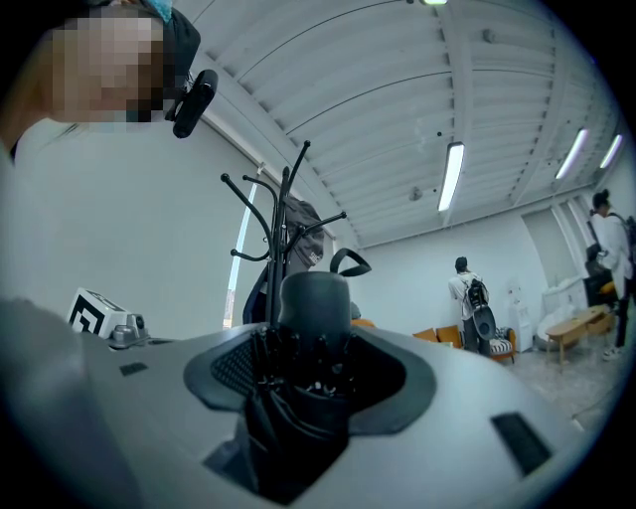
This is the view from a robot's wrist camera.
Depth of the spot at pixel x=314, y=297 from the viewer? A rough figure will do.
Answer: The distance from the camera to the spot at pixel x=314, y=297 is 86 millimetres.
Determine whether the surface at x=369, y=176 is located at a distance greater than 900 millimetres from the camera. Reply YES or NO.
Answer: YES.
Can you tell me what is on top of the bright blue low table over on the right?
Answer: The low table on the right isn't bright blue; it's a light brown, wood-like colour.
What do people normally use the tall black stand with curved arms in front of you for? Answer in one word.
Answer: Hanging
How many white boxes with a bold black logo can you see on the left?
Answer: I can see one white box with a bold black logo.
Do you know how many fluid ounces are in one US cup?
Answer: There are eight US fluid ounces in one US cup.
